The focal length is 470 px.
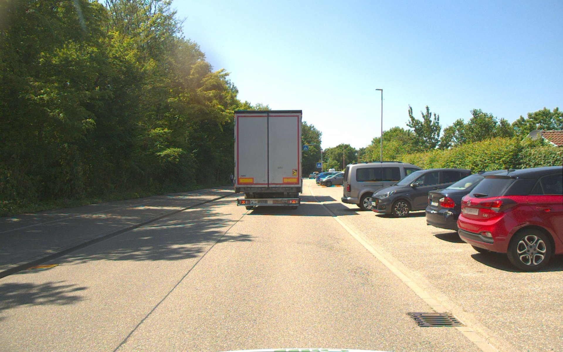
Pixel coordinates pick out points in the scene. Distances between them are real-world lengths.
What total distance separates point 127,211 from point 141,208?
6.25ft

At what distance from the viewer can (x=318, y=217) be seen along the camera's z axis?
16.5 meters

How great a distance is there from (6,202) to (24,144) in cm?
389

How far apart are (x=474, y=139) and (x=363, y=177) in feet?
36.4

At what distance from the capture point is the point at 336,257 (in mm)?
8719

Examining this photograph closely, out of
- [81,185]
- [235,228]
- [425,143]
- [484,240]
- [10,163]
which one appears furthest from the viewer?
[425,143]

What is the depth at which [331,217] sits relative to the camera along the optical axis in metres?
16.4

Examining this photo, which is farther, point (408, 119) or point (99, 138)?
point (408, 119)

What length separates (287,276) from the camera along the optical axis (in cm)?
708

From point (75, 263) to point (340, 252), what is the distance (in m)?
5.03

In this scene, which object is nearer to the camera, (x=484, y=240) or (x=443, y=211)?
(x=484, y=240)

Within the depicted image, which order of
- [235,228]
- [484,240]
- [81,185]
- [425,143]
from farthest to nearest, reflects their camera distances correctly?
[425,143] > [81,185] > [235,228] > [484,240]

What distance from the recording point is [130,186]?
30.3 metres

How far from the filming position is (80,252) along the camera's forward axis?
10.2m

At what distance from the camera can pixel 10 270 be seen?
8124 mm

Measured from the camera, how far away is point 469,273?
23.4ft

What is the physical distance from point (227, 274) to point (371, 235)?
17.0 ft

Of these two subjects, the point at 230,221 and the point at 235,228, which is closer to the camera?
the point at 235,228

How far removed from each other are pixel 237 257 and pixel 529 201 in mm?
4877

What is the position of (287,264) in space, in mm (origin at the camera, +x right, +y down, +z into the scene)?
(27, 1467, 7979)

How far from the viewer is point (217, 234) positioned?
11.9m

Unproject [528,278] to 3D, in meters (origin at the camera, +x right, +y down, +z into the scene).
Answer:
(3.39, 1.40, 6.61)

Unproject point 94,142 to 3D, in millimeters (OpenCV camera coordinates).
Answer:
(-9625, -1459, 23761)
